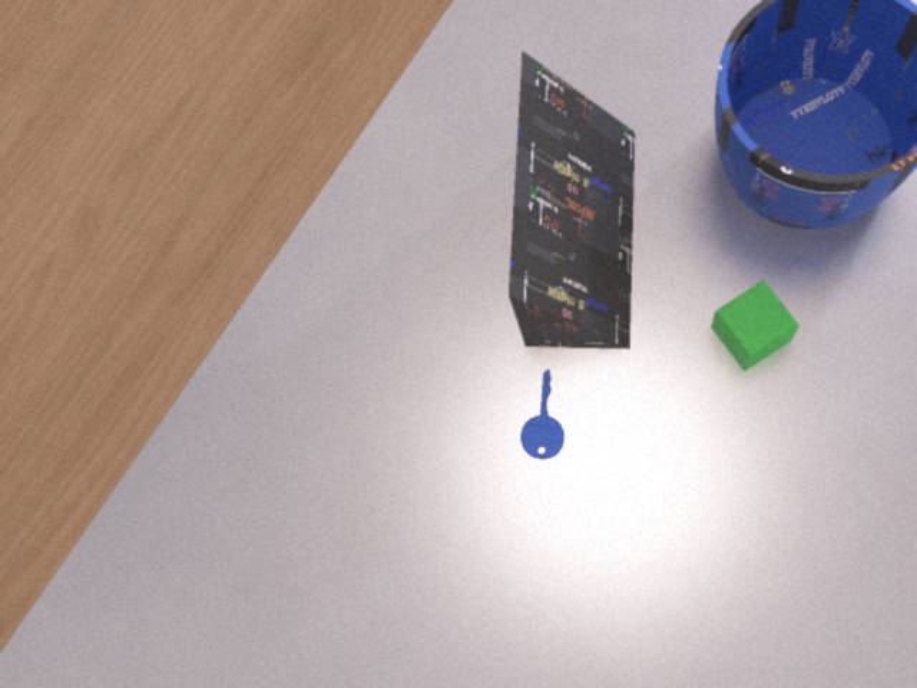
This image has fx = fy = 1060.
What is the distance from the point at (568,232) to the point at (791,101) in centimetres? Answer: 18.6 centimeters.
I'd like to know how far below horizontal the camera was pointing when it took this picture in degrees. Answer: 72°.
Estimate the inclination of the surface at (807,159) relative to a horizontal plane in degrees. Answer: 0°.
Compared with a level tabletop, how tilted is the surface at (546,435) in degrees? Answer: 0°.
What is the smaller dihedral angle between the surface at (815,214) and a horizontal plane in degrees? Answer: 83°.
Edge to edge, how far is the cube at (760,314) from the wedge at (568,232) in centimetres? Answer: 4.9 centimeters.
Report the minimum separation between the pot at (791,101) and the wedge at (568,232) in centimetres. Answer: 5.4 centimeters.
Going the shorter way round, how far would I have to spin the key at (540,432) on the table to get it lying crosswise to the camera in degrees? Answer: 78°.
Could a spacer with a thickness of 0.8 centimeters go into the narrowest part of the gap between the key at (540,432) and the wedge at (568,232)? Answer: Yes.
